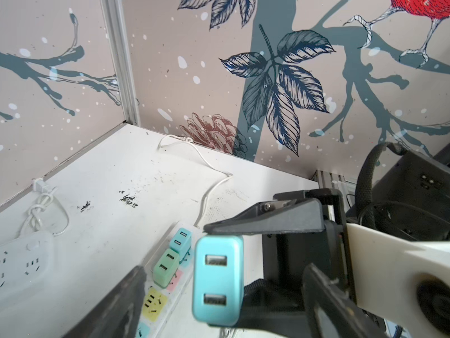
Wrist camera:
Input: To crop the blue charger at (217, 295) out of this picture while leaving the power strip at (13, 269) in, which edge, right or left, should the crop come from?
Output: right
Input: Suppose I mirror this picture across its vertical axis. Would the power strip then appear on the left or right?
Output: right
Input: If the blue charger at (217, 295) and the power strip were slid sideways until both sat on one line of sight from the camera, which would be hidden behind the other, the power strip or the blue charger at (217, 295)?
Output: the power strip
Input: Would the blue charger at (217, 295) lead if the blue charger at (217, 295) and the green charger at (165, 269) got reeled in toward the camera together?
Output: yes
